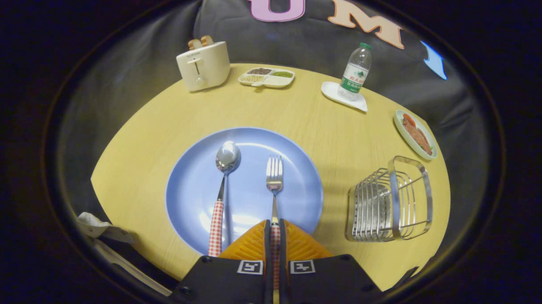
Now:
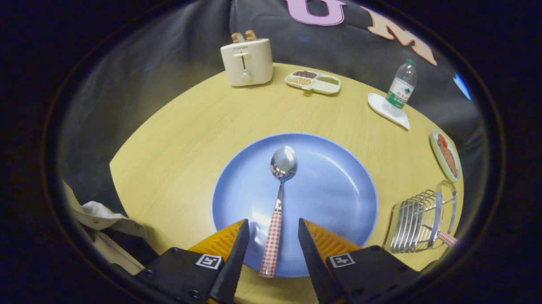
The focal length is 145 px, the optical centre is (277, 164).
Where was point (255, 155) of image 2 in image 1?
[203, 152]
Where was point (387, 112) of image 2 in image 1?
[342, 98]
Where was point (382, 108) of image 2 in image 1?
[337, 95]
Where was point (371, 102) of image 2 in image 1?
[325, 90]
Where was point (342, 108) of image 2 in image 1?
[291, 100]
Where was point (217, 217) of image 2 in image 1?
[172, 212]
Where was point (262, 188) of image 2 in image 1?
[210, 181]
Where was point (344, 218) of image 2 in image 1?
[290, 204]
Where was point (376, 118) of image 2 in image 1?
[329, 105]
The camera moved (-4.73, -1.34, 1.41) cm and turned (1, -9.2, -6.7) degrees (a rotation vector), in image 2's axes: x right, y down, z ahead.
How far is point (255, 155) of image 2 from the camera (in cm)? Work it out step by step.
Same point in image 1: (203, 152)
Lens distortion: too large to triangulate
Depth by eye ≈ 20.7 cm
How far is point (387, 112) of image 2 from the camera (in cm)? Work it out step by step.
Same point in image 1: (342, 98)
Lens distortion: too large to triangulate
Depth by eye ≈ 28.8 cm
